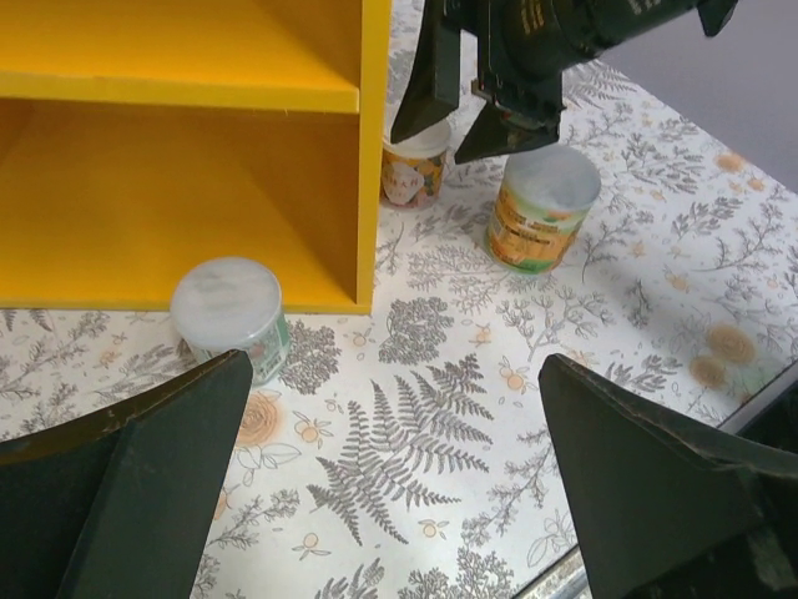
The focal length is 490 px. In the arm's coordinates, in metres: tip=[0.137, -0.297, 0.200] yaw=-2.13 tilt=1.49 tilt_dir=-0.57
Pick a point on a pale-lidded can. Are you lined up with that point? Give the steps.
Pale-lidded can: at (550, 187)
Where the gripper would land if lowered vertically: (359, 511)
Error right in the picture ≈ 0.128 m
Error up in the picture ≈ 0.212 m
Picture right, in the arm's axes = (cos(yaw), sin(yaw)) = (cos(-2.13), sin(-2.13)) = (-0.531, -0.848)
Picture up, in the arm's axes = (-sin(yaw), cos(yaw)) = (0.848, -0.531)
Move = error right * picture right + error up * picture up = 0.128 * (-0.531, -0.848) + 0.212 * (0.848, -0.531) = (0.112, -0.221) m
New position = tip + move = (0.137, -0.297) + (0.112, -0.221) = (0.249, -0.518) m
Distance to move = sqrt(0.112^2 + (-0.221)^2) = 0.248 m
Lined up (within 0.02 m)? 0.248 >= 0.02, so no
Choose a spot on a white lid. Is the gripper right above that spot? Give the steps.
White lid: at (228, 298)
Where the gripper would land if lowered vertically: (359, 511)
Error right in the picture ≈ -0.091 m
Error up in the picture ≈ 0.109 m
Picture right, in the arm's axes = (cos(yaw), sin(yaw)) = (cos(-2.13), sin(-2.13)) = (-0.531, -0.848)
Picture up, in the arm's axes = (-sin(yaw), cos(yaw)) = (0.848, -0.531)
Move = error right * picture right + error up * picture up = -0.091 * (-0.531, -0.848) + 0.109 * (0.848, -0.531) = (0.141, 0.019) m
New position = tip + move = (0.137, -0.297) + (0.141, 0.019) = (0.278, -0.278) m
Distance to move = sqrt(0.141^2 + 0.019^2) = 0.142 m
Lined up (within 0.02 m)? 0.142 >= 0.02, so no
